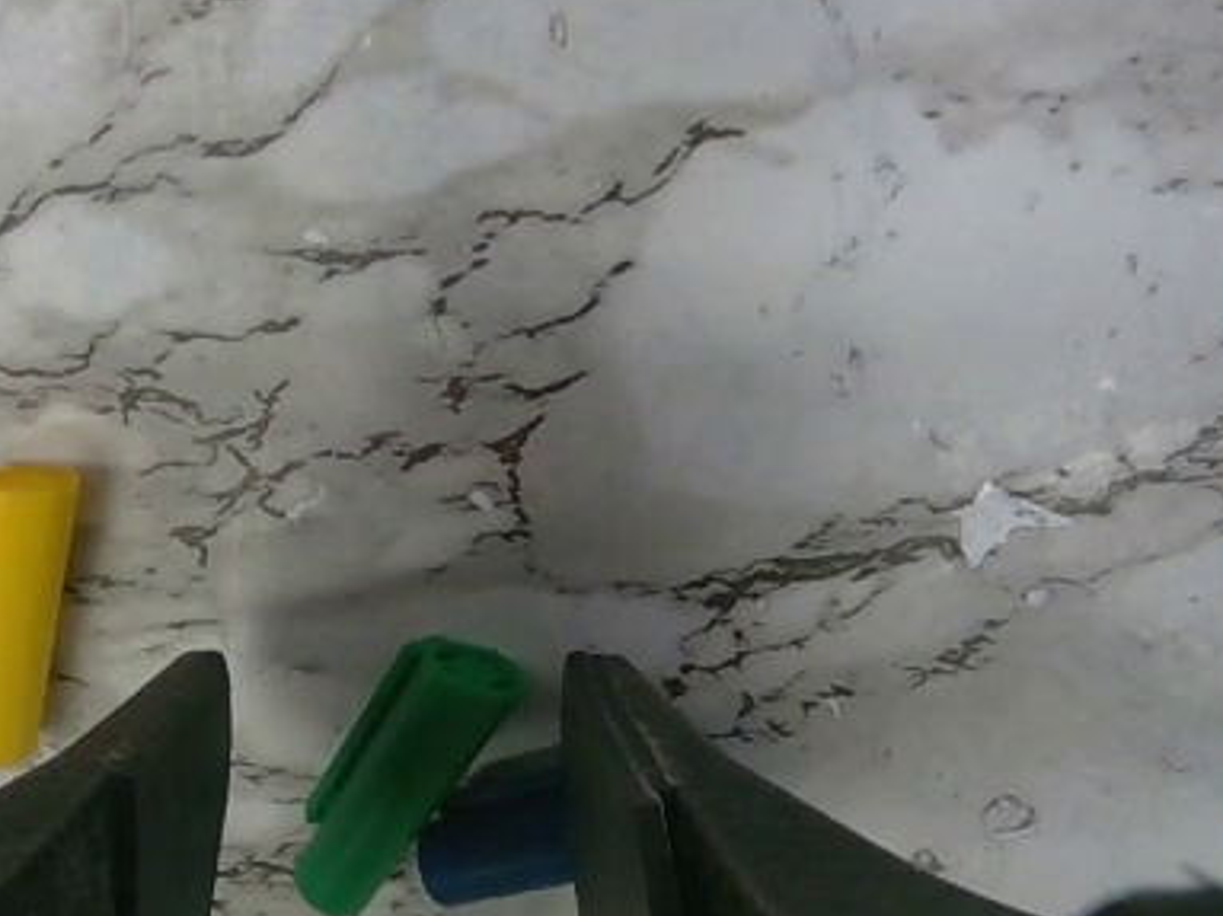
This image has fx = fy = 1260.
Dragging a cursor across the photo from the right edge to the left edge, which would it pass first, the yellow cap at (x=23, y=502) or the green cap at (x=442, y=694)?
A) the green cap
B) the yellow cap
A)
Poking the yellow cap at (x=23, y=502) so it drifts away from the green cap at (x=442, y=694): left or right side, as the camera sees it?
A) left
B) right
B)
